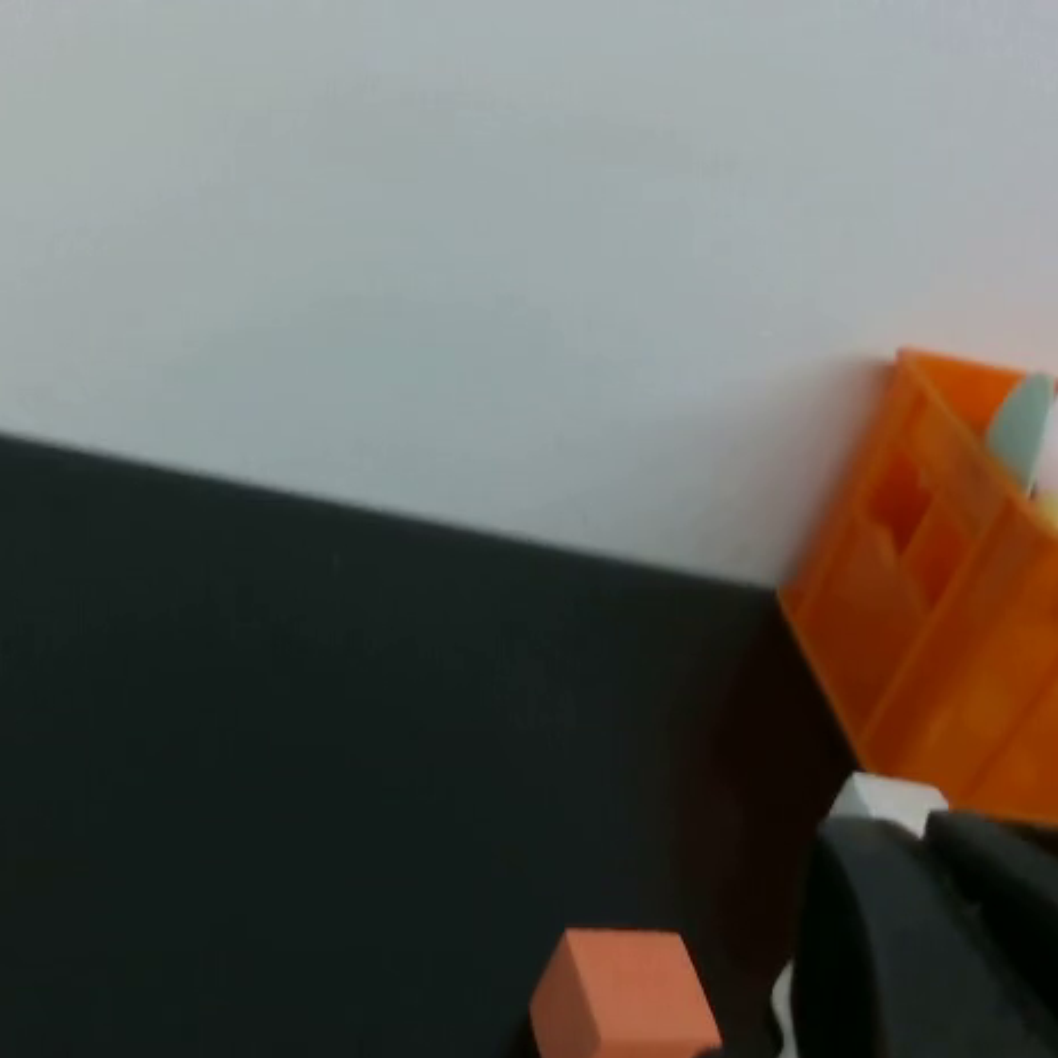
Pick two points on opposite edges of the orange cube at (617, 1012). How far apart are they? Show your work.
True size: about 5.4 cm
Edges: (531, 1012), (711, 1012)
Apparent size = 711 - 531 = 180 px
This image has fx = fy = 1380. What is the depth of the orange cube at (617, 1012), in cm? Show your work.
Distance = focal length * true size / apparent size = 1380 * 5.4 / 180 = 41.4 cm
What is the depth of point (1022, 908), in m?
0.094
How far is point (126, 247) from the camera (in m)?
0.573
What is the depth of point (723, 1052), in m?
0.427
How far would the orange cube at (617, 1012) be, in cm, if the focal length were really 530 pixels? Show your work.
Distance = focal length * true size / apparent size = 530 * 5.4 / 180 = 15.9 cm
